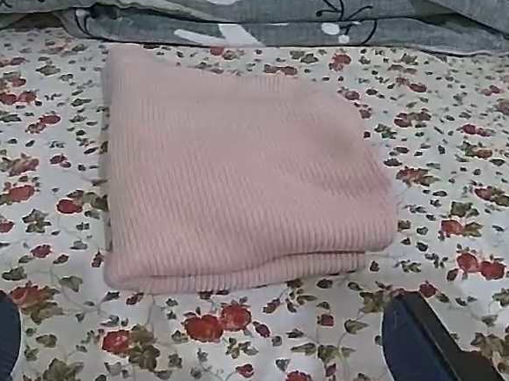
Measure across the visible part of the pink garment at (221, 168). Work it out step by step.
Real size ≈ 19.1 cm
Endpoints: (107, 168), (385, 170)
Size in pixels = √((385 − 107)² + (170 − 168)²) = 278 px
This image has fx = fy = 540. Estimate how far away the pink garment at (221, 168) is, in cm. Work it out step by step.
Depth = focal length × real size / size in pixels = 540 × 19.1 / 278 = 37.1 cm
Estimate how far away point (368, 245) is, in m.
0.333
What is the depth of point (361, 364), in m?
0.297
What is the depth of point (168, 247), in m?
0.329
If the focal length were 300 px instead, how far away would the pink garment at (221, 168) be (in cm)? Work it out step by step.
Depth = focal length × real size / size in pixels = 300 × 19.1 / 278 = 20.6 cm
